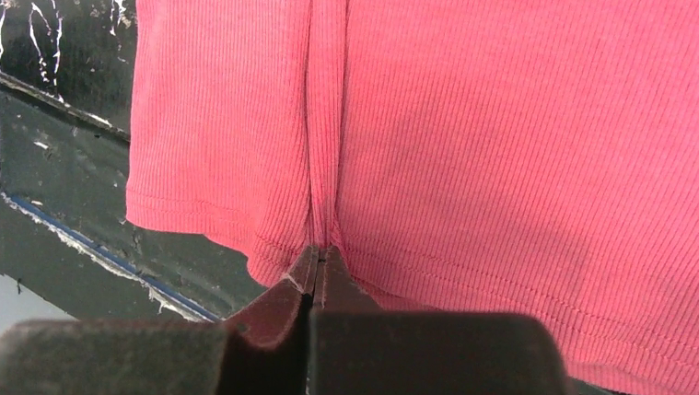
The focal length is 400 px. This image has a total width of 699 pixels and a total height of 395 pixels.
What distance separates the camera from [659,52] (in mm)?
109

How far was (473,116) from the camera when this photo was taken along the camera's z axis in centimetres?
12.8

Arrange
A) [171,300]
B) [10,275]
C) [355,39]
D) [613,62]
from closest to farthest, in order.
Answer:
[613,62] < [355,39] < [171,300] < [10,275]

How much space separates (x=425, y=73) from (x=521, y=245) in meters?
0.065

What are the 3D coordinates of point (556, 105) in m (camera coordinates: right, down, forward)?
(0.062, -0.027, 0.120)

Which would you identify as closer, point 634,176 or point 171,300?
point 634,176

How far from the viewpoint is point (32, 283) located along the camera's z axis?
0.244 m

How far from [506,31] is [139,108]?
0.475ft

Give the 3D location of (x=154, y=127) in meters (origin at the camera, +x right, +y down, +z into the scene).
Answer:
(-0.083, -0.030, 0.168)

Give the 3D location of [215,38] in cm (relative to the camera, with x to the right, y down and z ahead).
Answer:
(-5.1, -6.0, 15.1)

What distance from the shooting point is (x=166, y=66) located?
0.523ft

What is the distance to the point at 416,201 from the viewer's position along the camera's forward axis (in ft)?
0.466

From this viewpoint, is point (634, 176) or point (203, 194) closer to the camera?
point (634, 176)

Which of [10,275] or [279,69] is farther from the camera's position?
[10,275]

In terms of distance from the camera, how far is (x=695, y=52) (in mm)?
107

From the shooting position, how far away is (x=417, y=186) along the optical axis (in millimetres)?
140

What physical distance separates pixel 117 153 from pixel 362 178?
131 mm

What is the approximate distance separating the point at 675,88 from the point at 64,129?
25.6 cm

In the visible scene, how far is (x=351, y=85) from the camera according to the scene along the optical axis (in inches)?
5.58

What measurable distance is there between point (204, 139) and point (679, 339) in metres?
0.179

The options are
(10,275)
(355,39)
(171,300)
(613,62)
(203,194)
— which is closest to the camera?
(613,62)

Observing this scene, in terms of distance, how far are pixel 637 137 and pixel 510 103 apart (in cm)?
3.6

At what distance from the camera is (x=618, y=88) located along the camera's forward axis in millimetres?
114
